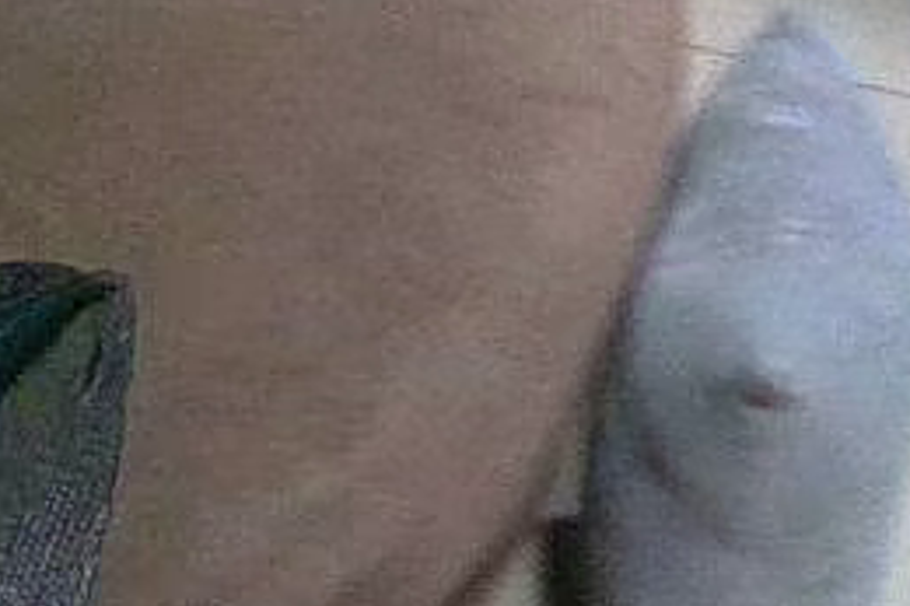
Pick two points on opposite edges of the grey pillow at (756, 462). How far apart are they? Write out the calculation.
Real size ≈ 13.6 cm
Edge pixels: (592, 419), (900, 500)
Size in pixels = √((900 - 592)² + (500 - 419)²) = 318 px
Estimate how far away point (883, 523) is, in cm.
63.0
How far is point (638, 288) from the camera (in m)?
0.617
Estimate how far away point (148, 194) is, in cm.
53.2
